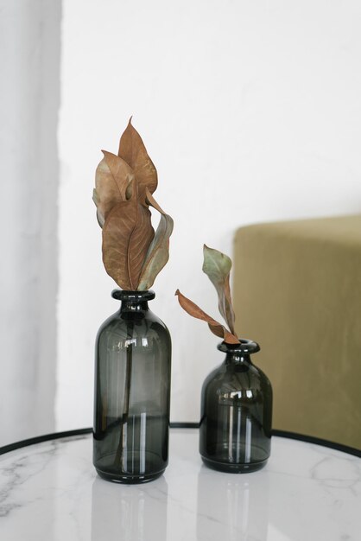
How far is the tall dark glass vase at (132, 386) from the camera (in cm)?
141.5
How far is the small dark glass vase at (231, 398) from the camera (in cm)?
146.3
